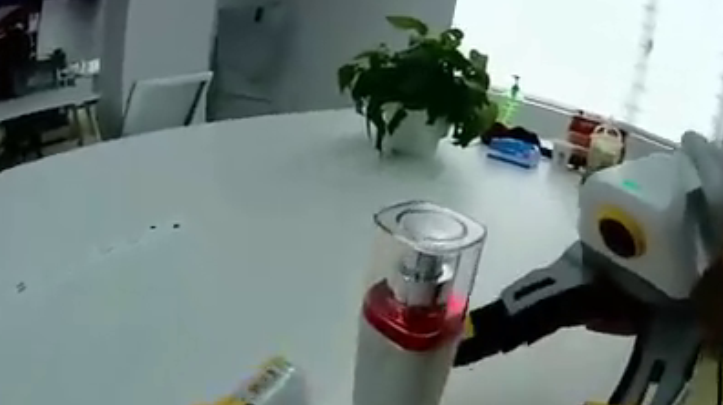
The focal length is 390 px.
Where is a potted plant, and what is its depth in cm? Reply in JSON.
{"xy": [417, 92], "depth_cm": 79.2}
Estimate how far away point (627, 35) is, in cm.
178.1
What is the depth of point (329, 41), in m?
2.594
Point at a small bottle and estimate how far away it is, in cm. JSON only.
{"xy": [429, 247], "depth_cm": 14.0}
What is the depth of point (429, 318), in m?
0.154
